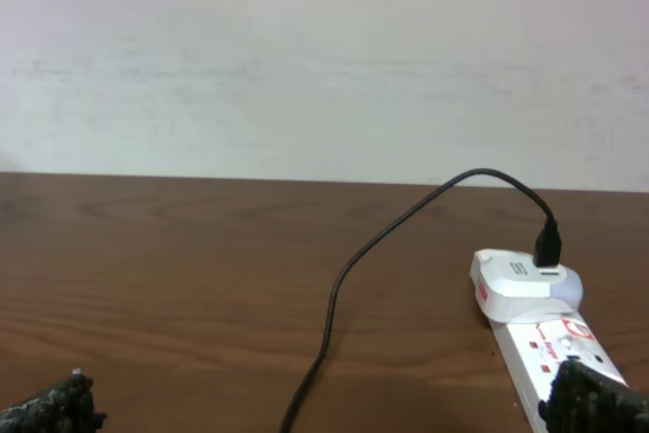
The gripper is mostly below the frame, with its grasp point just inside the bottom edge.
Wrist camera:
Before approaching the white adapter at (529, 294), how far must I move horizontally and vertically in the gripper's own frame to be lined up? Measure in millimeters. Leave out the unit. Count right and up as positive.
(152, -89)
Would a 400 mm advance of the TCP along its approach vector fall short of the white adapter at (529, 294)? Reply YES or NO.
NO
